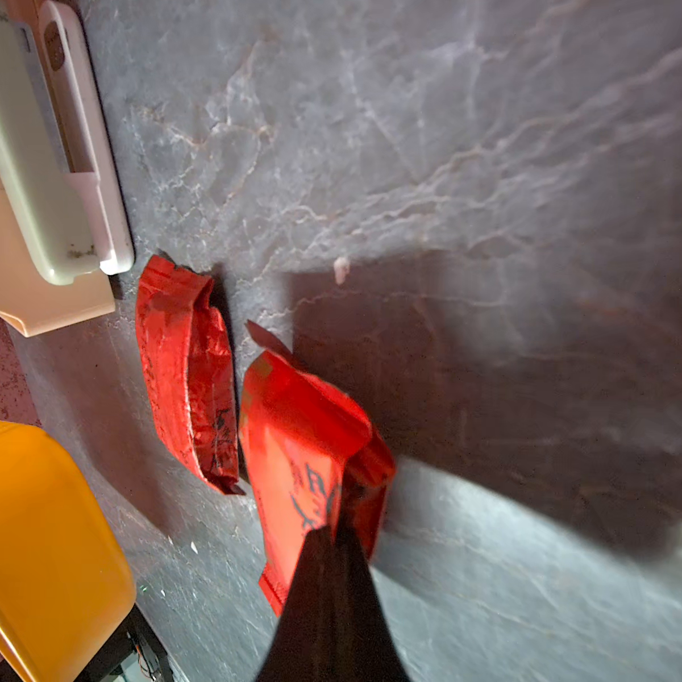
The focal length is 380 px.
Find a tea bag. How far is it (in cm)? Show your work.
Pixel: (192, 379)
Opposite edges: (169, 260), (208, 485)
Size in pixels = √((208 - 169)² + (485 - 260)²) = 228 px
True size ≈ 9.2 cm
Distance = focal length · true size / size in pixels = 380 · 9.2 / 228 = 15.3 cm
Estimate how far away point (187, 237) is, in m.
0.155
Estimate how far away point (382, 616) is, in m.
0.067
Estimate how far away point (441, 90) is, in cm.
7.5
